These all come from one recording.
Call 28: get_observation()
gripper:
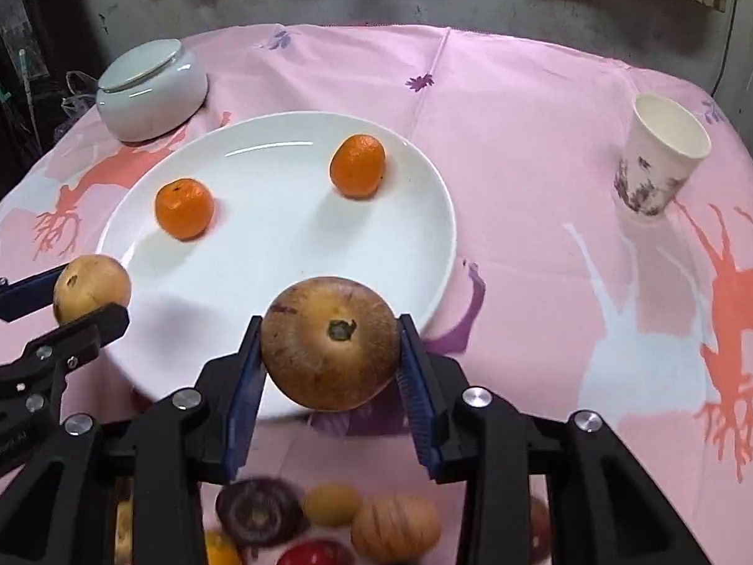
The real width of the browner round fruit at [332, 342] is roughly 4.0 centimetres.
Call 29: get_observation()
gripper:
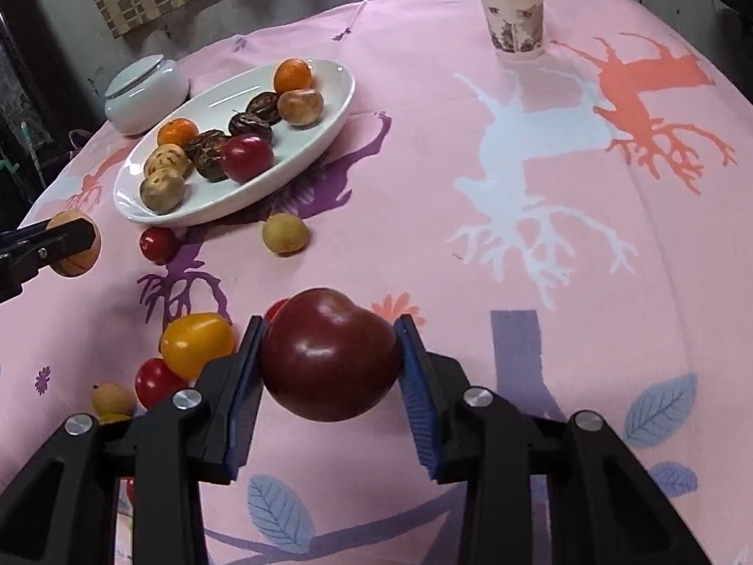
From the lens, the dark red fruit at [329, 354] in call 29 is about 9.6 centimetres away.
